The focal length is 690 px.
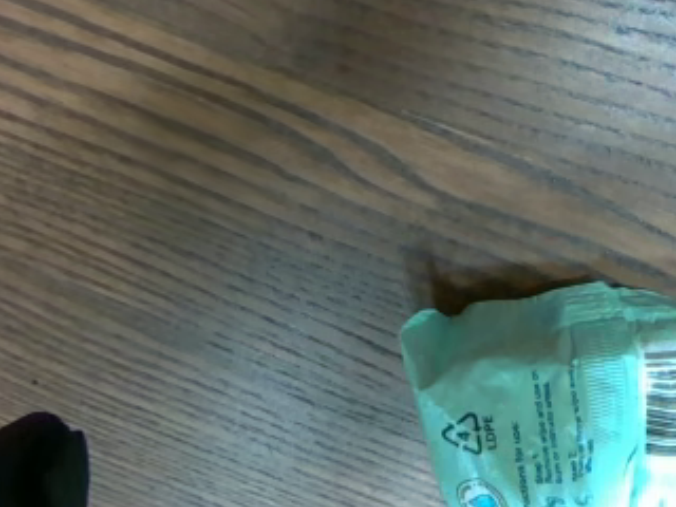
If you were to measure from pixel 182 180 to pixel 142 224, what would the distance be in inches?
0.66

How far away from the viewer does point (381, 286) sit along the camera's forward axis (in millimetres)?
172

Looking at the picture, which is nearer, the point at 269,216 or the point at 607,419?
the point at 607,419

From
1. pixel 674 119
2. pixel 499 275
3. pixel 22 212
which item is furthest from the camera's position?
pixel 22 212

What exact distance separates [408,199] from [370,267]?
0.065 ft

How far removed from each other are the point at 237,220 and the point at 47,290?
58 mm

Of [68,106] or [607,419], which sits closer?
[607,419]

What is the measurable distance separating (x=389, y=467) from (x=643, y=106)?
11.4 centimetres

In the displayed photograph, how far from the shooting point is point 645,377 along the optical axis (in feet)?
0.486

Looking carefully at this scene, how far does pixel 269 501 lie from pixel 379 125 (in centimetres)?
11.2

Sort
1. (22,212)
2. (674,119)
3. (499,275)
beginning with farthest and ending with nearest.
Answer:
(22,212)
(499,275)
(674,119)

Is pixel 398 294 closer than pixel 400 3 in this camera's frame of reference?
No

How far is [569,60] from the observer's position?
0.145 metres

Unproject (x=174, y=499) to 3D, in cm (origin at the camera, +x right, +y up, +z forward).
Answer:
(-4.7, -7.1, 20.8)

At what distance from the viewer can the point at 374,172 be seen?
16.3cm

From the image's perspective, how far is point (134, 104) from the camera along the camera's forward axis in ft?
0.556

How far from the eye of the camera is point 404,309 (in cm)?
17.3

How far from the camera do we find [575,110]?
14.9cm

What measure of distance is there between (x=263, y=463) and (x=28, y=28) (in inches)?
5.03

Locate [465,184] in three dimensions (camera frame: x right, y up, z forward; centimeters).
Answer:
(3.0, 1.6, 15.9)

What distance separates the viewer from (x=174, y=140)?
0.559 ft

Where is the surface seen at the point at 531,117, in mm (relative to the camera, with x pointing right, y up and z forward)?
(44, 31, 151)

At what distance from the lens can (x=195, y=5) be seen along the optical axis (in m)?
0.158
